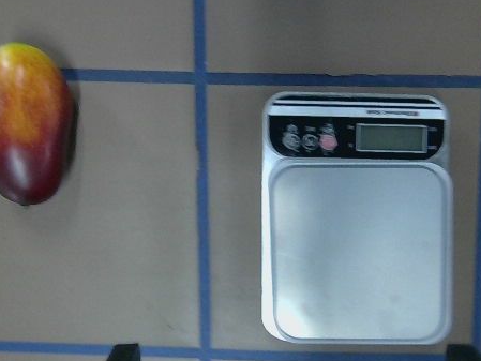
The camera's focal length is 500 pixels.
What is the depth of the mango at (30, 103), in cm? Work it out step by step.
True size: about 12.5 cm
Endpoints: (18, 203), (38, 49)
Size in the image = sqrt((38 - 18)^2 + (203 - 49)^2) = 155 px
Depth = focal length * true size / size in the image = 500 * 12.5 / 155 = 40.3 cm
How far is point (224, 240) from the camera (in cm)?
43.9
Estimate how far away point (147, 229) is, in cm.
43.8
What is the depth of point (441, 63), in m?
0.415
